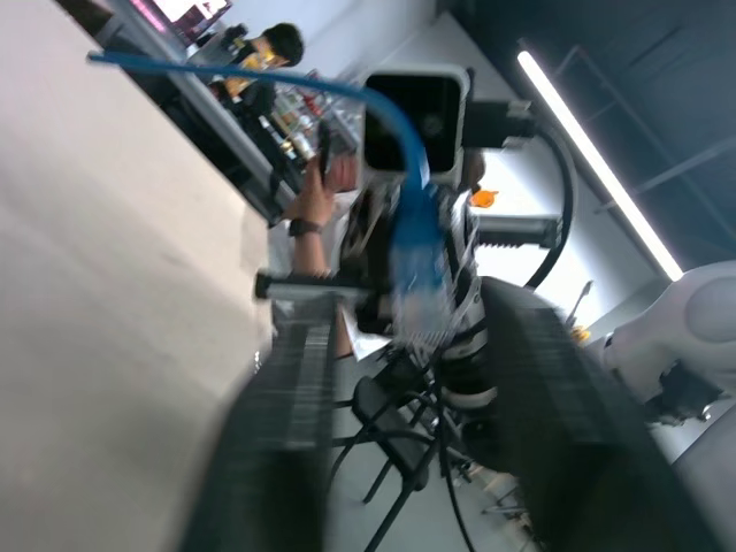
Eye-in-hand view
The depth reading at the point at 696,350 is 0.263 m.
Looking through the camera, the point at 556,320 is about 0.082 m away.
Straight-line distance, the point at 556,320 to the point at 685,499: 0.032 m.
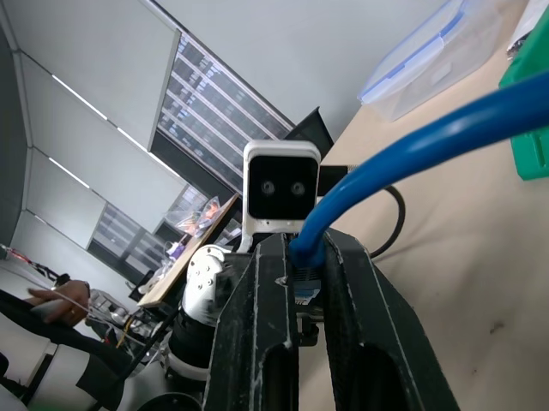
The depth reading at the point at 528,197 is 0.227 m.
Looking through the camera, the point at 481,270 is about 0.218 m away.
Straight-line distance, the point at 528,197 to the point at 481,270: 0.061 m.
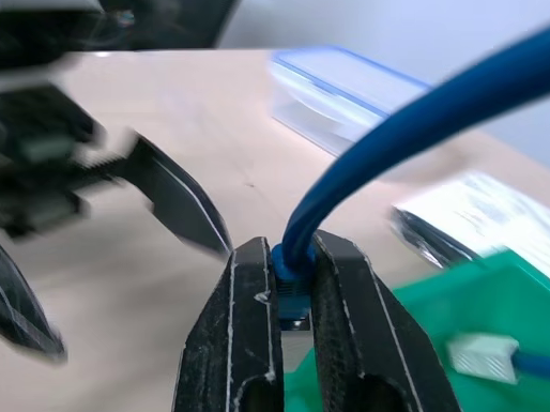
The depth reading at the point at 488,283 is 0.241 m.
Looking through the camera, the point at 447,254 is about 0.340 m away.
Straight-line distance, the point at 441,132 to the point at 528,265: 0.226 m.
